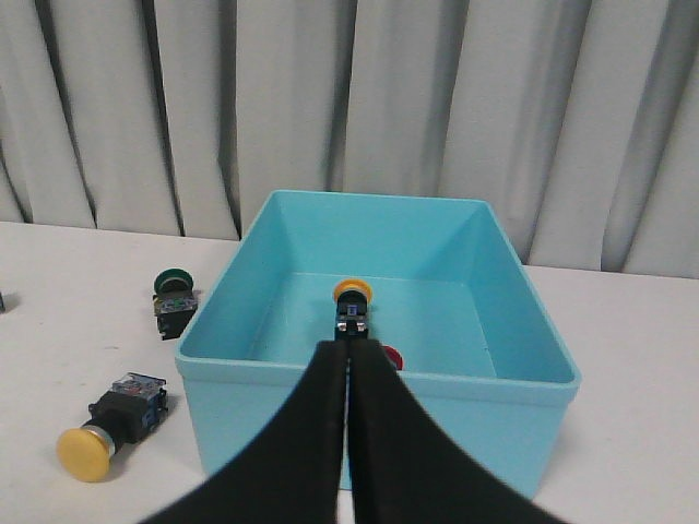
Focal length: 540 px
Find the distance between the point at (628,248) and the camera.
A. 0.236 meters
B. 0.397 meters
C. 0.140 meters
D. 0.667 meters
D. 0.667 meters

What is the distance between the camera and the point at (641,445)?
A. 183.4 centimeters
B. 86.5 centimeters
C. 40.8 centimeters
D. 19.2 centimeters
C. 40.8 centimeters

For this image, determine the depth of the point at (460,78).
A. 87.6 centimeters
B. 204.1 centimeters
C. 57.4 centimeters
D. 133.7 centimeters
C. 57.4 centimeters

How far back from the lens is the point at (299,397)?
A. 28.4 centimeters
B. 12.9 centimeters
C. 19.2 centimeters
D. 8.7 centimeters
D. 8.7 centimeters

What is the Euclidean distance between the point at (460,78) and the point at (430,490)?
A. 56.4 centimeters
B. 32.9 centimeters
A. 56.4 centimeters

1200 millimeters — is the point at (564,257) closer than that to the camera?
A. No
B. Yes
B. Yes

